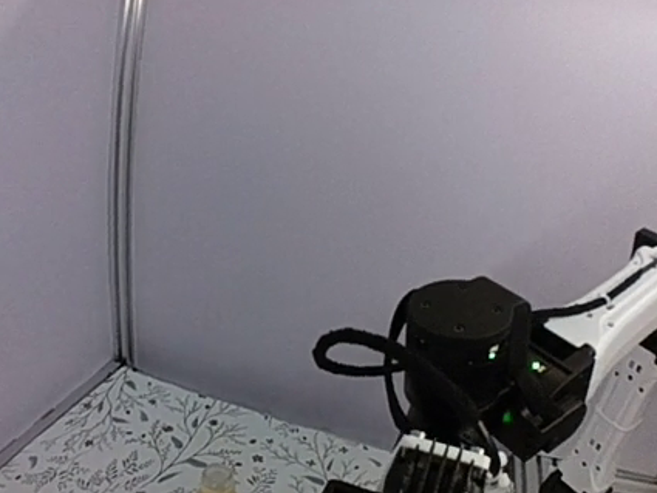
<question>Along the viewing direction, how far away is the point at 394,464 in cm? Format: JSON</question>
<answer>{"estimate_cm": 17.7}</answer>
<question>The point at 382,439 further away than the point at 82,13? Format: JSON</question>
<answer>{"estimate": true}</answer>
<question>Estimate the distance between the camera and the point at 650,241. Answer in cm. Format: JSON</question>
<answer>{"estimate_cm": 44.6}</answer>
<question>How far does the point at 650,241 sit from the point at 394,464 in cm? Format: JSON</question>
<answer>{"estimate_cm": 40.2}</answer>
<question>What's the camera's distance to the point at 78,84 in cm? Format: JSON</question>
<answer>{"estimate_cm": 69.5}</answer>
<question>What's the distance from my viewpoint to the point at 311,40 in cm? Format: JSON</question>
<answer>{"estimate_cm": 71.0}</answer>
<question>Need depth of the point at 337,277 from the camera. Answer in cm. Format: JSON</question>
<answer>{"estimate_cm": 80.0}</answer>
